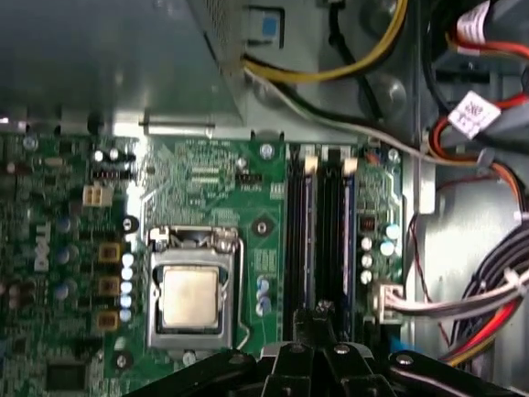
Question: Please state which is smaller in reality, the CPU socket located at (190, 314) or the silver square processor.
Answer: The silver square processor

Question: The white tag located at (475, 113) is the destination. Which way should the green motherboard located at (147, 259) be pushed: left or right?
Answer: Right

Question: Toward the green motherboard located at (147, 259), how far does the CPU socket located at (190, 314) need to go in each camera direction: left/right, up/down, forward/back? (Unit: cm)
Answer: 2.4 centimetres left, 2.9 centimetres up, 0.3 centimetres forward

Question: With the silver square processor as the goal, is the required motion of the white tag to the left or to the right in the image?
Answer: Left

